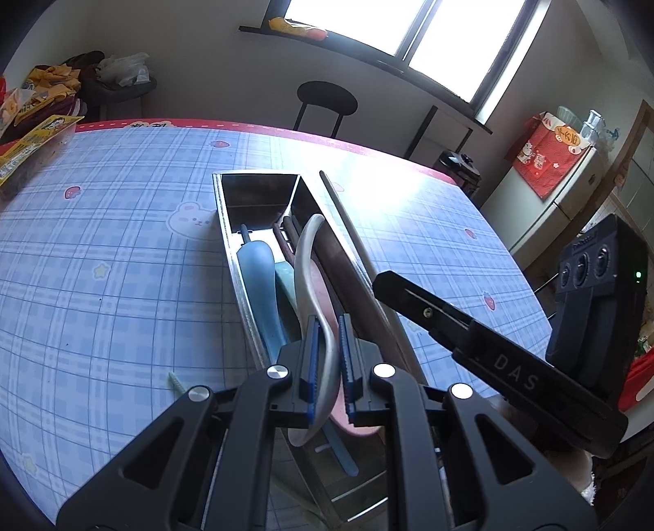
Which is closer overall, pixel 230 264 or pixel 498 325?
pixel 230 264

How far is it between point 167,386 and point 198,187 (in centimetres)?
20.8

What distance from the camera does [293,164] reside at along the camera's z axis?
34.2 centimetres

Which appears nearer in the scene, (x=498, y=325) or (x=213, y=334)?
(x=213, y=334)

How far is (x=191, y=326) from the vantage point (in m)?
0.156

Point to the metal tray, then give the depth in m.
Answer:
(229, 229), 0.172 m

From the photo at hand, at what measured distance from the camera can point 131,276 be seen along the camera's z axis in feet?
0.514

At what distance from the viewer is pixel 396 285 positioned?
0.456ft

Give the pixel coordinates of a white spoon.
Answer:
(307, 262)

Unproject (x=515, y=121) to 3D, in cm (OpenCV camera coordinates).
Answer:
(133.0, -99.2, 119.4)

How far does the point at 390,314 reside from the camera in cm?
17.1

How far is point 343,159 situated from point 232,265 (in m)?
0.328

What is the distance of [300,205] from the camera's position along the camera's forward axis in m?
0.258

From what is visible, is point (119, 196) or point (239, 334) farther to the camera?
point (119, 196)

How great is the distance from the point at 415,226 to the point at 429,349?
0.192 metres

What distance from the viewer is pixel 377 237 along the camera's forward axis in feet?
0.968

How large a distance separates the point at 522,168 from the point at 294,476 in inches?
76.62

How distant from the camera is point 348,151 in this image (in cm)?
44.4

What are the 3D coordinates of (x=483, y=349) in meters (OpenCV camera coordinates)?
(0.059, 0.033, 0.078)
